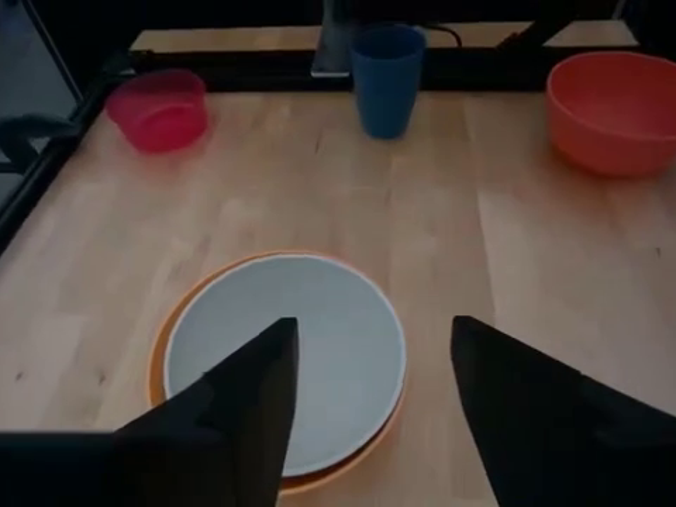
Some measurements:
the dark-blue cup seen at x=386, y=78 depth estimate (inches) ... 18
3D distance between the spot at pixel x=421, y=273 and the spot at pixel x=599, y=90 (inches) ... 12
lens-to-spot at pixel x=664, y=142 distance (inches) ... 16
